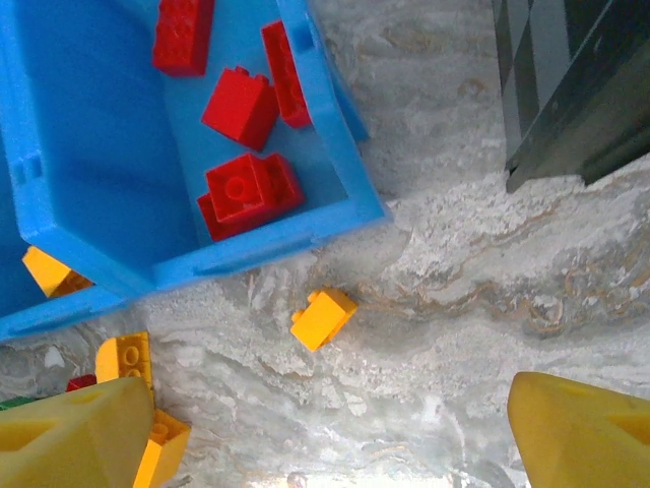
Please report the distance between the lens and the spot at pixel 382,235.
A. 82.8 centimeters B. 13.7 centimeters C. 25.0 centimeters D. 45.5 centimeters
C
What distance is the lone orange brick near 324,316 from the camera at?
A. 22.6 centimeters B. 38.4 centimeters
A
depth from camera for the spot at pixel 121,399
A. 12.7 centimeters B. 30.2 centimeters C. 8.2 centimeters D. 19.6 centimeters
C
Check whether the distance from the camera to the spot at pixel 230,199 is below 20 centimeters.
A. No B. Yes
A
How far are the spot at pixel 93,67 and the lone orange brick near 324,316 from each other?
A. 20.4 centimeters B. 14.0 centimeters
A
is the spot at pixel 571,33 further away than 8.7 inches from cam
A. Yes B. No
B
